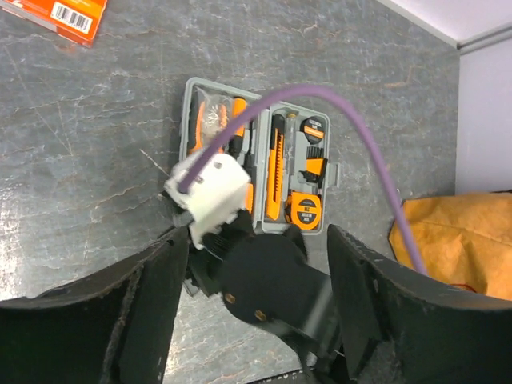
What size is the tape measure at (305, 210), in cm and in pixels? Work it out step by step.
True span ≈ 5.8 cm
Edge pixels: (305, 194), (305, 230)
Apparent span = 230 - 194 = 36 px
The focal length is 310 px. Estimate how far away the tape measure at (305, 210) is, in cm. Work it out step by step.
Distance from the camera = focal length * true span / apparent span = 310 * 5.8 / 36 = 49.9 cm
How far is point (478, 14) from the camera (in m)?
0.71
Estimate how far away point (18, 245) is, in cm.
33.0
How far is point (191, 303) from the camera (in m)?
0.43
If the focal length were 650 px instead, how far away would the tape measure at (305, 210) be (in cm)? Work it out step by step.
Distance from the camera = focal length * true span / apparent span = 650 * 5.8 / 36 = 104.7 cm
